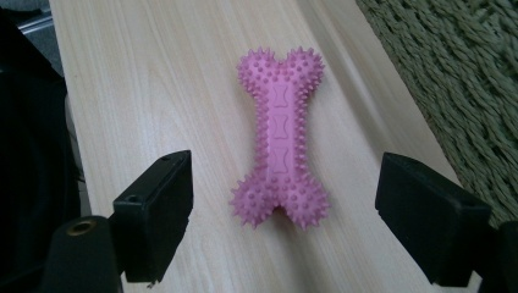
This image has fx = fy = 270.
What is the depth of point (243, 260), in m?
0.169
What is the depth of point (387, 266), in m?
0.162
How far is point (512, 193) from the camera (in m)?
0.139
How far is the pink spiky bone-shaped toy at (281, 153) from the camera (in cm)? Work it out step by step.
True span: about 9.5 cm
Edges: (280, 205), (283, 59)
Span in the image = sqrt((283 - 280)^2 + (205 - 59)^2) = 146 px
Distance from the camera = focal length * true span / span in the image = 270 * 9.5 / 146 = 17.6 cm
